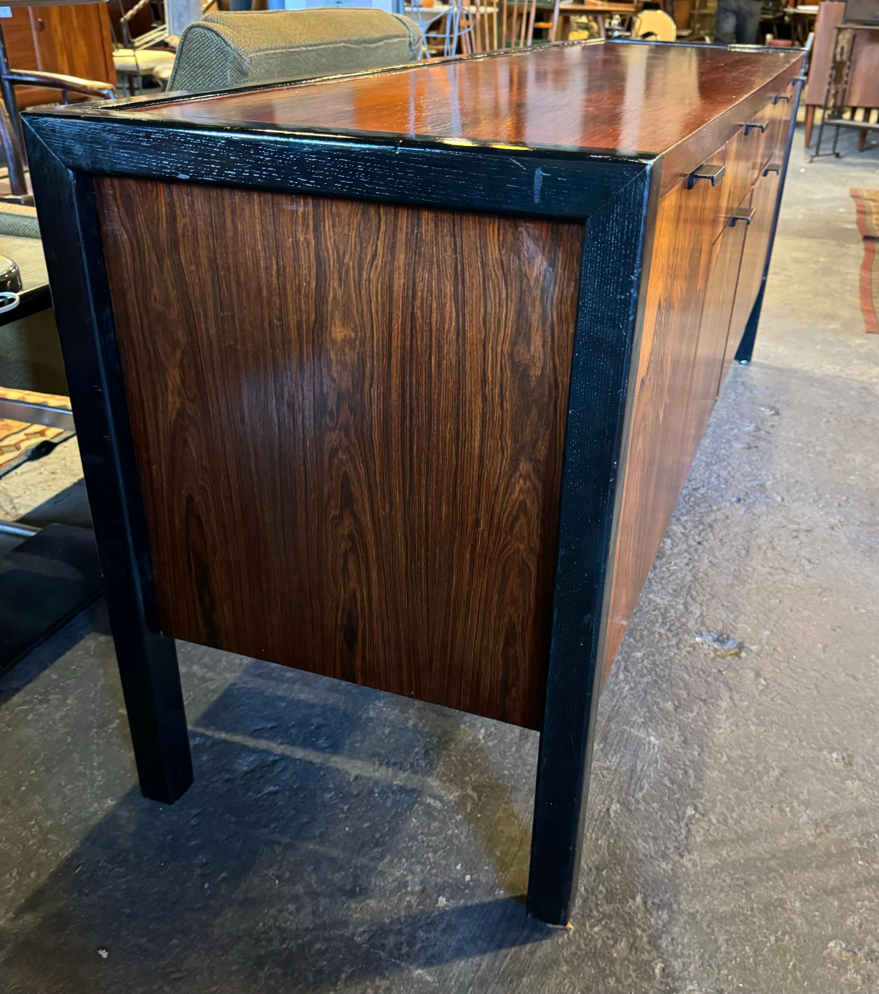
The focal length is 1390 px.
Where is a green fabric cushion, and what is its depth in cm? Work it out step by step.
Position in the image: (289, 47)
Opposite edges: (176, 59), (421, 35)
Size in pixels = √((421 − 176)² + (59 − 35)²) = 246 px
True size ≈ 50.0 cm
Depth = focal length × true size / size in pixels = 1390 × 50.0 / 246 = 282.5 cm
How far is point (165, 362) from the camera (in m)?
2.165
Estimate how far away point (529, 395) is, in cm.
196.9
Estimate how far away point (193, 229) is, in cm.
203.6
